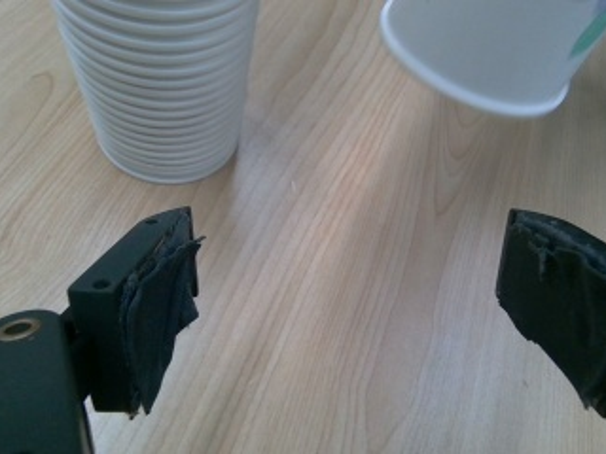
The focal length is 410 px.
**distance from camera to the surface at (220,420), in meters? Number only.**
0.160

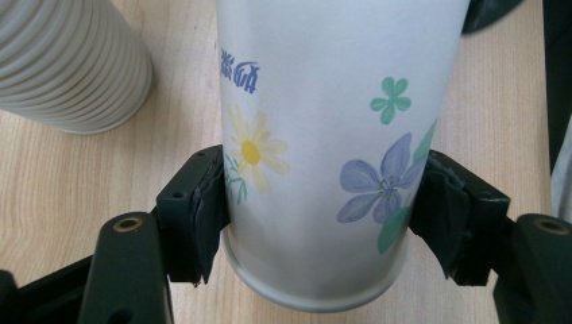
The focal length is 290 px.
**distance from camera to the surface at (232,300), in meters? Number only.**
0.158

